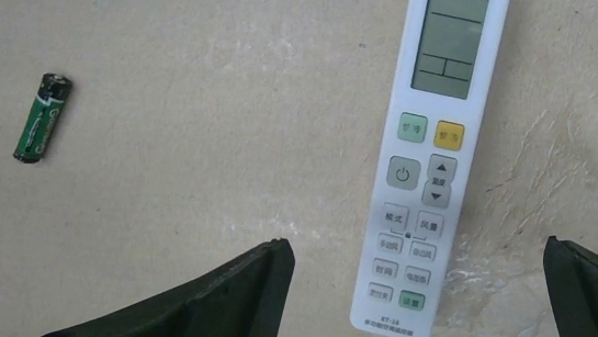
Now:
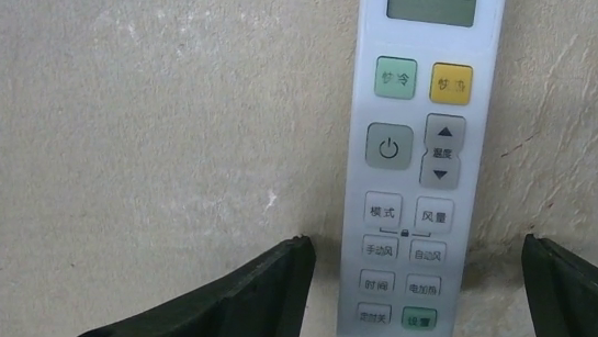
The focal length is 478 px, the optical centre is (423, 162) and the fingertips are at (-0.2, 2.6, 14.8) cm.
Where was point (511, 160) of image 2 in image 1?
[493, 195]
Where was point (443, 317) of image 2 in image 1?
[429, 302]
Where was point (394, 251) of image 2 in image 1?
[399, 247]
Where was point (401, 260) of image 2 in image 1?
[403, 255]
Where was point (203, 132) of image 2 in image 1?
[280, 149]
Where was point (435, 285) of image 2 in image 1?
[425, 276]
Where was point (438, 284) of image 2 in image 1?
[427, 276]
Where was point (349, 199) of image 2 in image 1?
[372, 206]
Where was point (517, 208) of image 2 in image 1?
[495, 230]
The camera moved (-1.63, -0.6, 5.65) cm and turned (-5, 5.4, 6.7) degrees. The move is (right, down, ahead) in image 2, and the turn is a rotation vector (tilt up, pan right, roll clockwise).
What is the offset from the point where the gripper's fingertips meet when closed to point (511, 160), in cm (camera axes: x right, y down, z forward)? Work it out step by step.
Same point in image 1: (493, 195)
Lens distortion: small
Without the rotation = (493, 195) rotated by (5, -5.4, -6.7) degrees = (448, 148)
Disparity in x = 448 - 511 = -63 px
Pixels from centre = 448 - 423 = 25 px
Depth = (focal length * move right - pixels from centre * move ahead) / disparity = (478 * (-1.63) - 25 * 5.65) / (-63) = (-779.14 - 141.25) / (-63) = -920.39 / (-63) = 14.6 cm
Right of the camera = (x - centre x) * depth / focal length = (511 - 423) * 14.6 / 478 = 2.7 cm
Down from the camera = (y - centre y) * depth / focal length = (160 - 162) * 14.6 / 478 = -0.1 cm
Offset = (right, down, depth) - fingertips = (2.7, -0.1, 14.6) - (-0.2, 2.6, 14.8) = (2.9, -2.7, -0.2) cm
Would the fingertips close on that exact spot? no
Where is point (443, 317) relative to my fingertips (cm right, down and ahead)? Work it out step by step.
Same point in image 1: (429, 302)
Lens distortion: small
Without the rotation = (429, 302) rotated by (5, -5.4, -6.7) degrees = (398, 259)
Disparity in y = 259 - 317 = -58 px
Pixels from centre = 259 - 162 = 97 px
Depth = (focal length * move down - pixels from centre * move ahead) / disparity = (478 * (-0.6) - 97 * 5.65) / (-58) = (-286.8 - 548.05) / (-58) = -834.85 / (-58) = 14.4 cm
Right of the camera = (x - centre x) * depth / focal length = (443 - 423) * 14.4 / 478 = 0.6 cm
Down from the camera = (y - centre y) * depth / focal length = (317 - 162) * 14.4 / 478 = 4.7 cm
Offset = (right, down, depth) - fingertips = (0.6, 4.7, 14.4) - (-0.2, 2.6, 14.8) = (0.8, 2.1, -0.4) cm
Would the fingertips close on that exact spot? maybe
